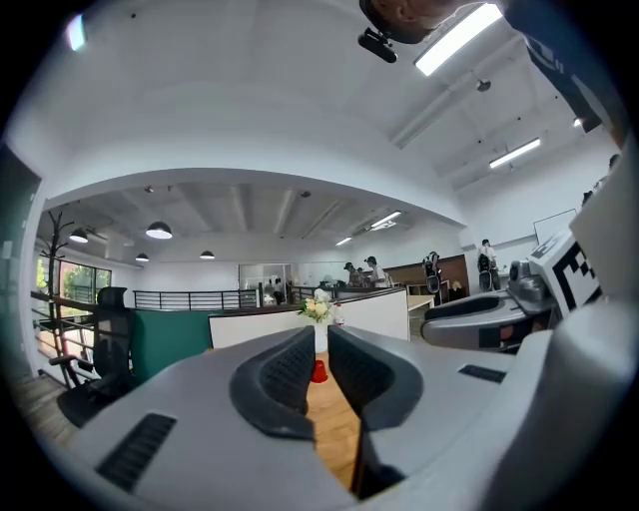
What's the distance to point 362,119 from the camera position?
1. 79 cm
2. 120 cm
3. 183 cm
4. 279 cm
3
Give the depth of point 388,149 relative to the camera.
1. 207 cm
2. 436 cm
1
how far is it point 368,228 to point 328,183
1. 743 cm
2. 1431 cm
3. 386 cm
3
Of point 368,228 and point 276,125, which sits deeper in the scene?
1. point 276,125
2. point 368,228
2
